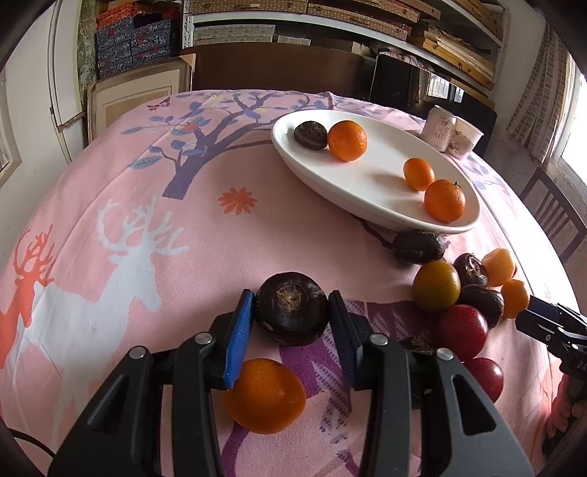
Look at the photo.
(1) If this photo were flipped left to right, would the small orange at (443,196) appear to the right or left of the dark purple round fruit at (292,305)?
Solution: Left.
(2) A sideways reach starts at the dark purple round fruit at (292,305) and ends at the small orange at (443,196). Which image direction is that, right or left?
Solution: Right.
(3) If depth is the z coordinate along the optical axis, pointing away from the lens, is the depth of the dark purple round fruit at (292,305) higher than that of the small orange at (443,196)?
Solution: No.
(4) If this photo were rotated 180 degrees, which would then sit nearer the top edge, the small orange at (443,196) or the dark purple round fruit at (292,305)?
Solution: The dark purple round fruit.
